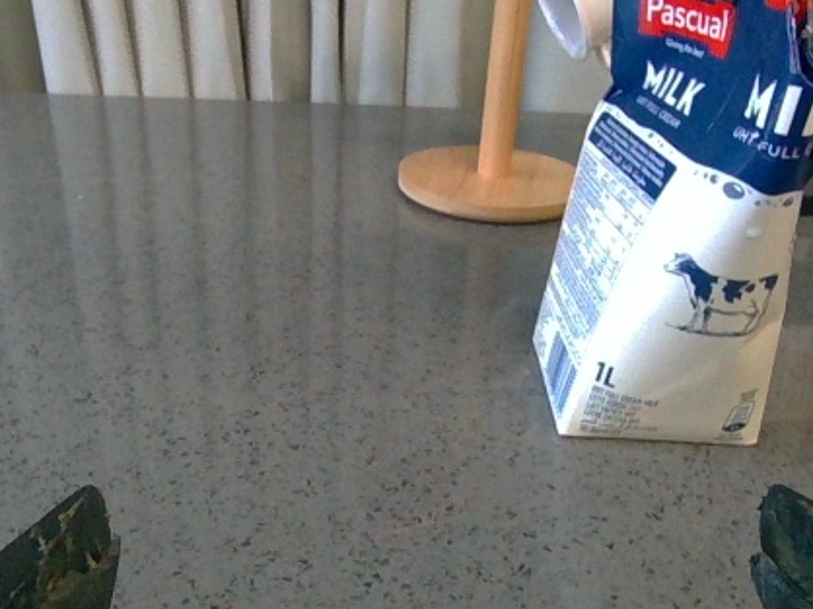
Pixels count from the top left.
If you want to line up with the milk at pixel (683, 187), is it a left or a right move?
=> The answer is right.
